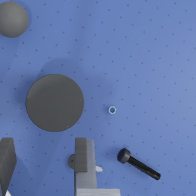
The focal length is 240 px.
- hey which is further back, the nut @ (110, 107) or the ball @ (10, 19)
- The nut.
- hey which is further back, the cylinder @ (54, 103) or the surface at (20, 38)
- The surface at (20, 38).
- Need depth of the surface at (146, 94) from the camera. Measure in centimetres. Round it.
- 33 centimetres.
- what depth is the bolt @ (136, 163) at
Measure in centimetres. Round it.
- 32 centimetres.
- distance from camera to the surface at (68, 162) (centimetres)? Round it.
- 31 centimetres.
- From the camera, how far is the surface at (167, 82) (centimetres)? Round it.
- 33 centimetres.
